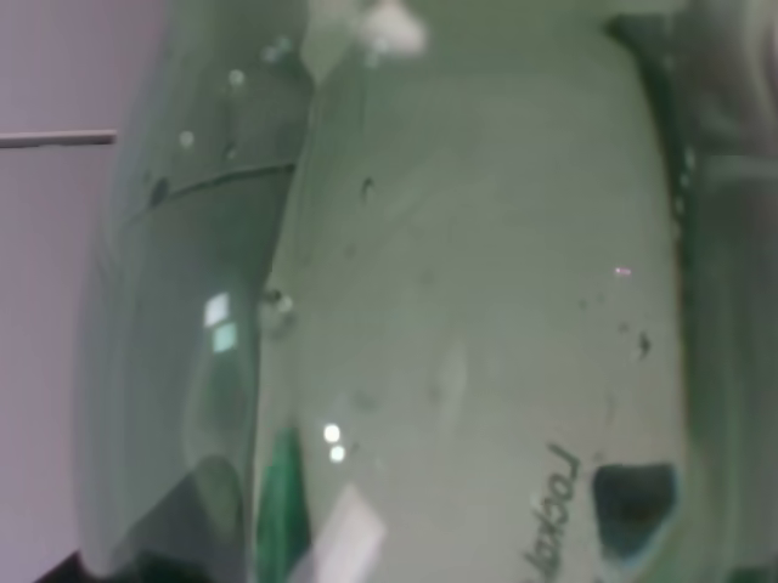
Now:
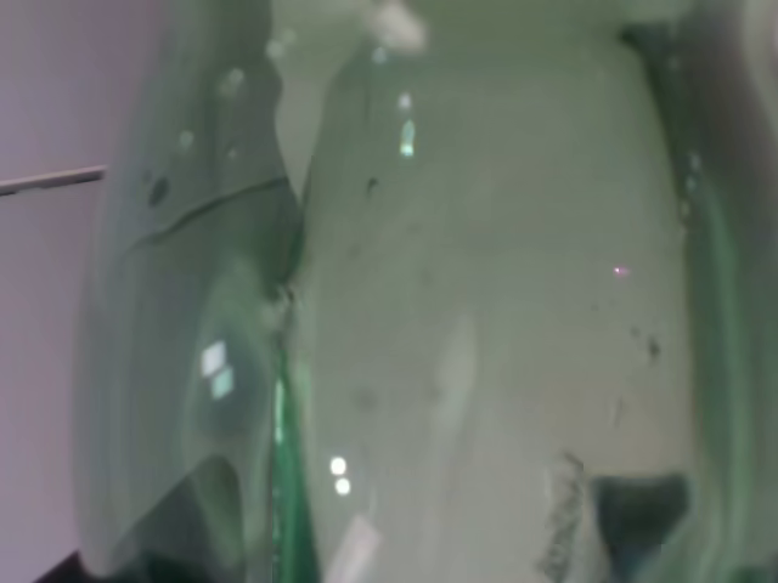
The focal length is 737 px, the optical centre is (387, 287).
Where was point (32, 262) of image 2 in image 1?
[46, 214]
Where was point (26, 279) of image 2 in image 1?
[38, 230]
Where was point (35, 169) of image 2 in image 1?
[60, 122]
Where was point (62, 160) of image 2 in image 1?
[87, 116]
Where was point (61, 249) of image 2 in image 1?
[76, 204]
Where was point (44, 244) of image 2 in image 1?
[60, 198]
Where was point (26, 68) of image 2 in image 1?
[62, 21]
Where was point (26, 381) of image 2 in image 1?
[27, 332]
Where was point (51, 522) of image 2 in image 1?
[36, 476]
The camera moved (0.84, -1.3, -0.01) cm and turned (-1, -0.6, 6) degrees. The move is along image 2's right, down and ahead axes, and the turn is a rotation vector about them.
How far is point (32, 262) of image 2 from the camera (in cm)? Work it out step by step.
In image 1: (46, 214)
Lens distortion: small
Corrected for the turn = (46, 214) rotated by (1, 0.6, -6) degrees = (48, 237)
Parallax in y = 237 − 262 = -25 px
Pixels from centre = 237 − 287 = -50 px
Depth = (focal length × move down − pixels from centre × move ahead) ÷ parallax = (737 × (-1.3) − (-50) × (-0.01)) ÷ (-25) = (-958.1 − 0.5) ÷ (-25) = -958.6 ÷ (-25) = 38.3 cm
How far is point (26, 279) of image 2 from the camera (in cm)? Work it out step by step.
In image 1: (38, 230)
Lens distortion: small
Corrected for the turn = (38, 230) rotated by (1, 0.6, -6) degrees = (42, 254)
Parallax in y = 254 − 279 = -25 px
Pixels from centre = 254 − 287 = -33 px
Depth = (focal length × move down − pixels from centre × move ahead) ÷ parallax = (737 × (-1.3) − (-33) × (-0.01)) ÷ (-25) = (-958.1 − 0.33) ÷ (-25) = -958.43 ÷ (-25) = 38.3 cm
